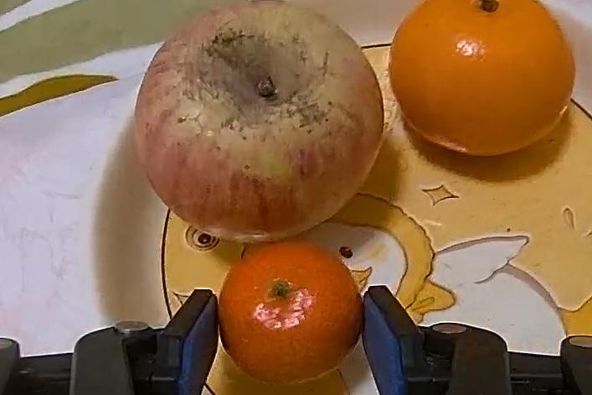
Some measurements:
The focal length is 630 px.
Question: Suppose the camera were aimed squarely at the small mandarin seen at (480, 59). Which way, right or left, should it pan to center the apple seen at (257, 111)?
Answer: left

Question: Is the small mandarin seen at (480, 59) lost if only the left half of the frame is kept?
Answer: yes

